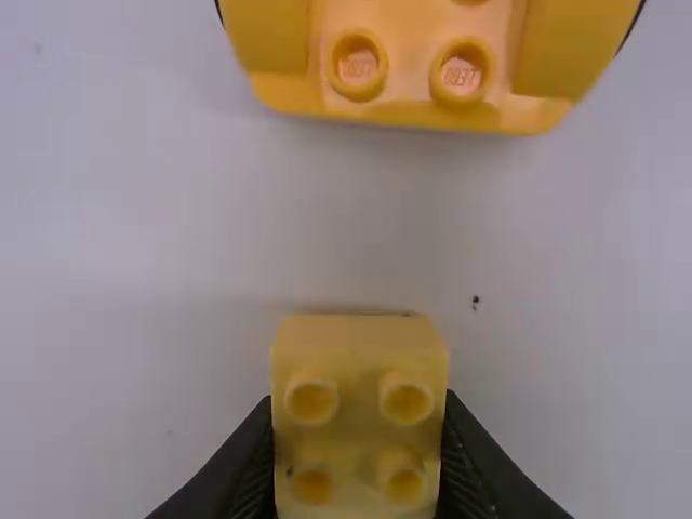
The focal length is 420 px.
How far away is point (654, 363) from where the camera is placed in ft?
0.307

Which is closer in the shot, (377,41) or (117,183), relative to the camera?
(377,41)

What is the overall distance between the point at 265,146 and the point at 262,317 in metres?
0.039

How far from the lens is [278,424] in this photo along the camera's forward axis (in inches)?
3.01

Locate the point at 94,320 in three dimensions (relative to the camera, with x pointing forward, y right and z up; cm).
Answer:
(10.5, -6.5, -1.4)

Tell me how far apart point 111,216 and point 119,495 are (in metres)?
0.078

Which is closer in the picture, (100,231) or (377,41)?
(377,41)

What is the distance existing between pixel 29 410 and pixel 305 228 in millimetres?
92

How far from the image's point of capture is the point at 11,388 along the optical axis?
112 millimetres

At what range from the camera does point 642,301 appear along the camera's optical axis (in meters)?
0.091

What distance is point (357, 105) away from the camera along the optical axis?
0.068 metres

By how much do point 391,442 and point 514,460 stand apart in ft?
0.142

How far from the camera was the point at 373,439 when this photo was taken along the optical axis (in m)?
0.077

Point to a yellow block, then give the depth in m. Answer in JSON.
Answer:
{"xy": [357, 347], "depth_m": 0.075}

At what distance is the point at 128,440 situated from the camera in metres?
0.112

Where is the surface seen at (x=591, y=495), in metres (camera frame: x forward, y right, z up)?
(0.103, 0.058, -0.057)

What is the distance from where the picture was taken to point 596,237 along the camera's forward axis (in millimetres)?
89
